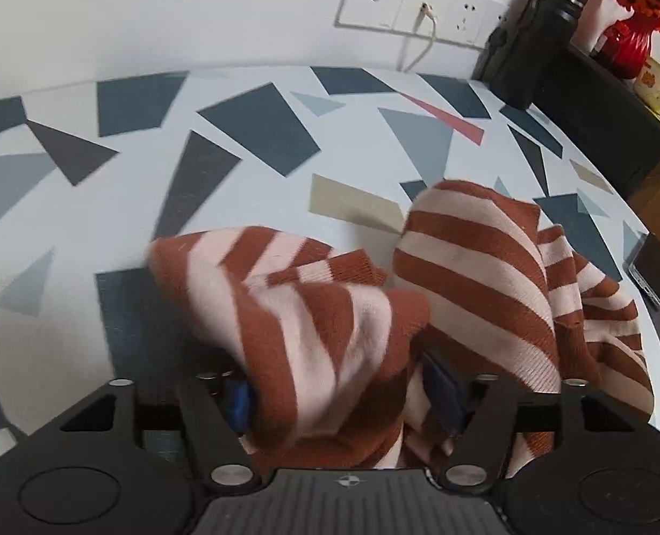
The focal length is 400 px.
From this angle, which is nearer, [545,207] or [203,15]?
[203,15]

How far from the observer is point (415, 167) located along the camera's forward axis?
1.358ft

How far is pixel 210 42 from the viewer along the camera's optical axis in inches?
16.40

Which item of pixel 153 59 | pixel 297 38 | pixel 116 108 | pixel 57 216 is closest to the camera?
pixel 57 216

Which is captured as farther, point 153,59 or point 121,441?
point 153,59

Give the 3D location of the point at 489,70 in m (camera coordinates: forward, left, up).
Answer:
(0.623, -0.285, 0.357)

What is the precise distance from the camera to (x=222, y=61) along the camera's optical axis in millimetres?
446

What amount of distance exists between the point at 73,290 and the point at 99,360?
56 millimetres

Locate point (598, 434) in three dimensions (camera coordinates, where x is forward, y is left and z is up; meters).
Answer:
(0.062, -0.054, -0.034)

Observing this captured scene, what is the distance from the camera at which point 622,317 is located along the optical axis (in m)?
0.264

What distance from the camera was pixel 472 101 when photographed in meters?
0.570

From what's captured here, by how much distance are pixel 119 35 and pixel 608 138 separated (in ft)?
2.540

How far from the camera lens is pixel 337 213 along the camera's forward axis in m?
0.341

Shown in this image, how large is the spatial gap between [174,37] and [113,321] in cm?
34.5

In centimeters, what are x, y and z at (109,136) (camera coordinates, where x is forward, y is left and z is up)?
(32.5, 21.1, 12.3)

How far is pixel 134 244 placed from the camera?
0.267m

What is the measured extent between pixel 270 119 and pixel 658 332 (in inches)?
20.80

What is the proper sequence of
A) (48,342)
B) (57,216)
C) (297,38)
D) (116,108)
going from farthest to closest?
(297,38), (116,108), (57,216), (48,342)

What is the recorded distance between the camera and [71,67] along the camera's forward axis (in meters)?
0.348

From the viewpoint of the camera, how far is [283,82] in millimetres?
453

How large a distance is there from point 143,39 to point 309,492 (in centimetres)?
48.2

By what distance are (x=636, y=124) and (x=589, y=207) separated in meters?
0.224

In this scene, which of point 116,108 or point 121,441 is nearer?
point 121,441
